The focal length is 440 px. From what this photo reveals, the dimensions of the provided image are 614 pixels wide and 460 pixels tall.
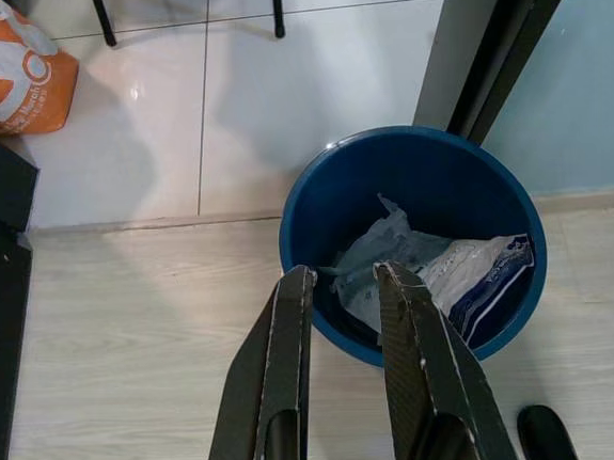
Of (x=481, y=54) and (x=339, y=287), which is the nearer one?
(x=481, y=54)

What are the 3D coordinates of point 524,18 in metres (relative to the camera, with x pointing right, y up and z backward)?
(0.196, 0.190, -0.387)

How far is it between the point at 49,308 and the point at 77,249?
12.0 centimetres

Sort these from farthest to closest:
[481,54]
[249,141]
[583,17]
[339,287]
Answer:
[249,141]
[339,287]
[481,54]
[583,17]

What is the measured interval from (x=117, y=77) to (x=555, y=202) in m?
0.945

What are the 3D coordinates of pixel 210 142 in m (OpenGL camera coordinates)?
(-0.199, 0.183, -0.915)

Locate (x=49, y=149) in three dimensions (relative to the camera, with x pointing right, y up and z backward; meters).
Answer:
(-0.545, 0.170, -0.932)

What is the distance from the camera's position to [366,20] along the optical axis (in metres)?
0.982

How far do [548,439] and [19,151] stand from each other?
1132 mm

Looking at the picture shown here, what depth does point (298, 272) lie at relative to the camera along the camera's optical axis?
0.097m

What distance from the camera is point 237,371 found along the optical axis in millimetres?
75

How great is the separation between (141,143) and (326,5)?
525mm

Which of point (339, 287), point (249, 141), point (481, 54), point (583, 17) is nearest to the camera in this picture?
point (583, 17)

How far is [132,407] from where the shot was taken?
739 millimetres

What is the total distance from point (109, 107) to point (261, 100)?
0.335 metres

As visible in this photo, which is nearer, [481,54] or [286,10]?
[481,54]

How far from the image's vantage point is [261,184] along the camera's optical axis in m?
0.874

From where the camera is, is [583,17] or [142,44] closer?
[583,17]

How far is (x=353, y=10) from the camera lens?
99.5 centimetres

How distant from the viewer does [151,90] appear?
0.971 metres

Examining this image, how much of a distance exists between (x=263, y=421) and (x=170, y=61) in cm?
106.1

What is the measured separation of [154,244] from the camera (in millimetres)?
838

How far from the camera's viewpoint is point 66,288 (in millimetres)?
821
